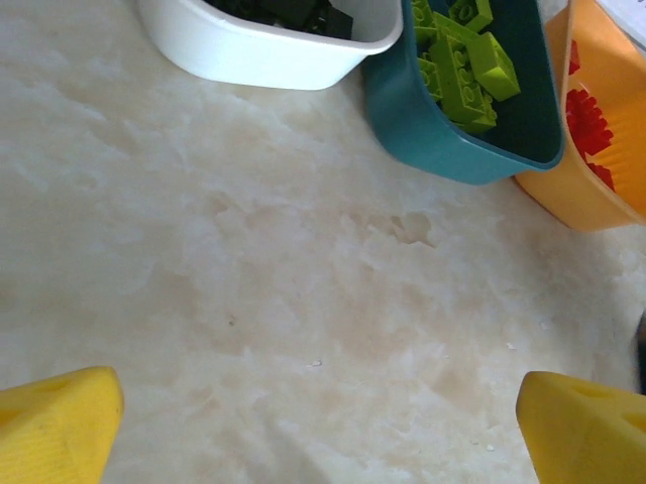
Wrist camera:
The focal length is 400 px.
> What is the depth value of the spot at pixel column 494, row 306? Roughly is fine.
323 mm
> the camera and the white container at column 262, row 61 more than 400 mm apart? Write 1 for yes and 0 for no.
0
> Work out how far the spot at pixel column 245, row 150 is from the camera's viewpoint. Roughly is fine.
249 mm
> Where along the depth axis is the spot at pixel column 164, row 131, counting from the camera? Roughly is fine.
226 mm
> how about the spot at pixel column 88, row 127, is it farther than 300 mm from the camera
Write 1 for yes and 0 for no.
0
